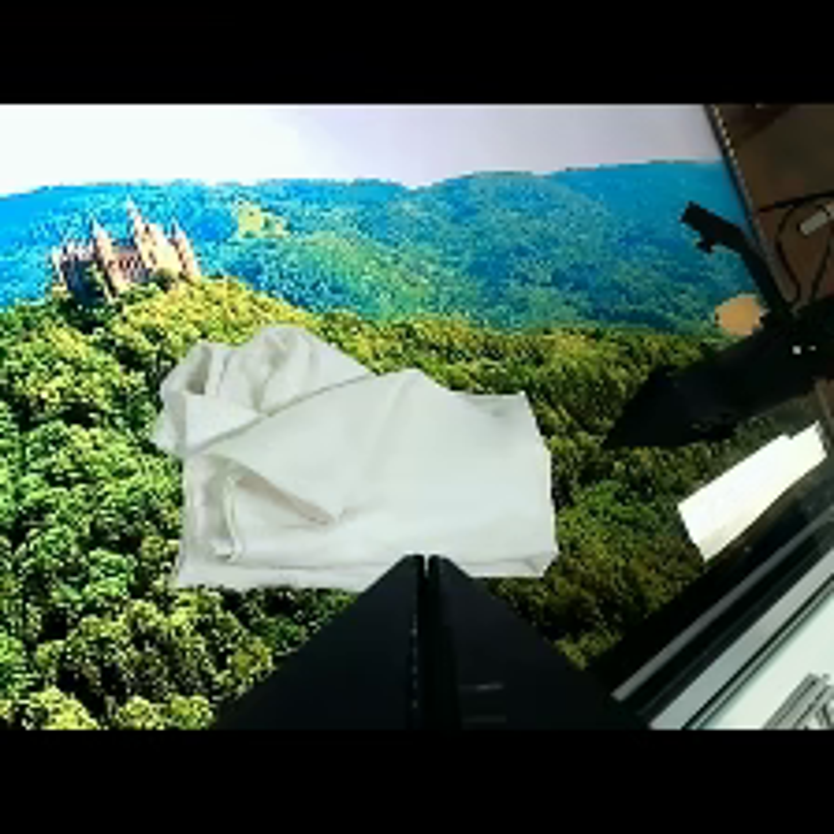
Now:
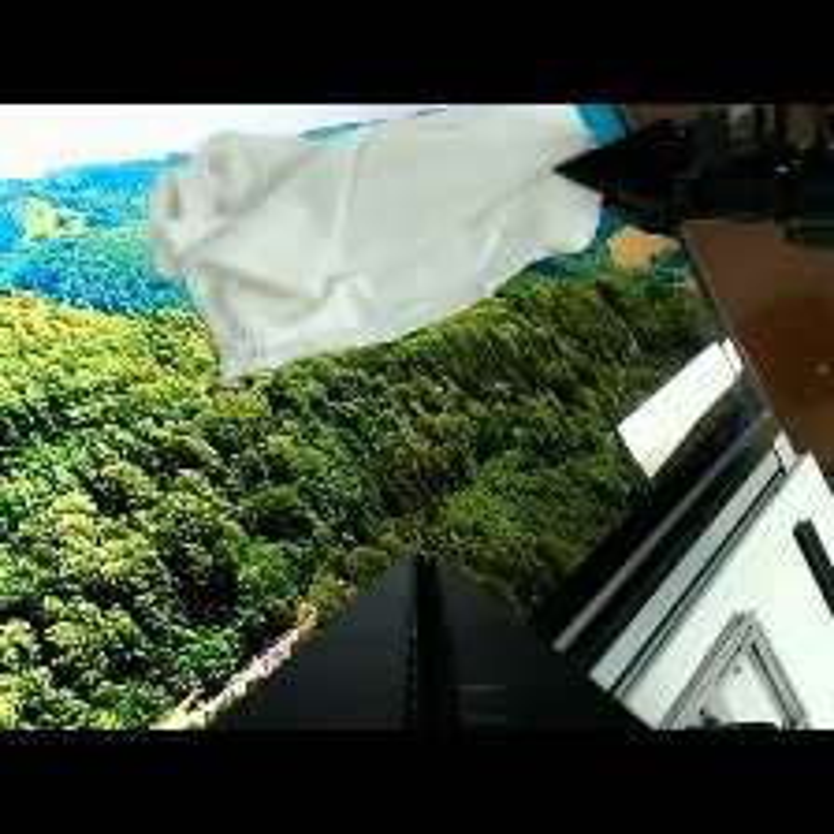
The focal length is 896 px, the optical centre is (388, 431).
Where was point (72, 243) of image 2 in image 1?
[273, 243]
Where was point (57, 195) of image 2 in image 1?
[265, 201]
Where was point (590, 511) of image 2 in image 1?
[673, 548]
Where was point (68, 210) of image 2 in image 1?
[273, 215]
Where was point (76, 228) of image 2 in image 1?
[277, 231]
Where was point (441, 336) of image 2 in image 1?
[560, 370]
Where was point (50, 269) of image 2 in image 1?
[254, 263]
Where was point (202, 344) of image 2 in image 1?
[364, 344]
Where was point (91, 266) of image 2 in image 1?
[285, 264]
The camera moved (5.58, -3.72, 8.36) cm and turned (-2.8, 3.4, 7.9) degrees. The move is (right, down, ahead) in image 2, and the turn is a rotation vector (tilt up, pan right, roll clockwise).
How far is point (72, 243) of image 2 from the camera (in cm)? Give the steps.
Match in image 1: (273, 243)
Lens distortion: small
With the camera's turn undone = (273, 243) rotated by (2.8, -3.4, -7.9) degrees = (189, 216)
Disparity in x = 189 - 72 = 117 px
Pixels from centre = 189 - 388 = -199 px
Depth = (focal length * move right - pixels from centre * move ahead) / disparity = (896 * 5.58 - (-199) * 8.36) / 117 = (4999.68 - (-1663.64)) / 117 = 6663.32 / 117 = 57.0 cm
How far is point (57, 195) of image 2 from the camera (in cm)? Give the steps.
Match in image 1: (265, 201)
Lens distortion: small
With the camera's turn undone = (265, 201) rotated by (2.8, -3.4, -7.9) degrees = (174, 174)
Disparity in x = 174 - 57 = 117 px
Pixels from centre = 174 - 388 = -214 px
Depth = (focal length * move right - pixels from centre * move ahead) / disparity = (896 * 5.58 - (-214) * 8.36) / 117 = (4999.68 - (-1789.04)) / 117 = 6788.72 / 117 = 58.0 cm
